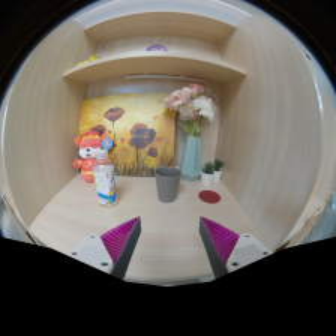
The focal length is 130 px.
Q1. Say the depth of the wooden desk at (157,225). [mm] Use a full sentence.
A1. The wooden desk at (157,225) has a depth from the camera of 337mm.

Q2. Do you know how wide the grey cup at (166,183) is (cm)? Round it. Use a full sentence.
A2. To fit around the grey cup at (166,183), the fingers should spread 7cm.

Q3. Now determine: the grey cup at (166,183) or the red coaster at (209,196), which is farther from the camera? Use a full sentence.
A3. Comparing the grey cup at (166,183) with the red coaster at (209,196), the object at greater depth is the red coaster.

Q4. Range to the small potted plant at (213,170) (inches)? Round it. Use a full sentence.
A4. From the viewpoint of this photo, the small potted plant at (213,170) is 22in away.

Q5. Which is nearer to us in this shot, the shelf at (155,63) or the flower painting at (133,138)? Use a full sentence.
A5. Out of the shelf at (155,63) and the flower painting at (133,138), closest to the camera is the shelf.

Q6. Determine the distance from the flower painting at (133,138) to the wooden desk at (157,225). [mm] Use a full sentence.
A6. The actual distance between the flower painting at (133,138) and the wooden desk at (157,225) is close to 399mm.

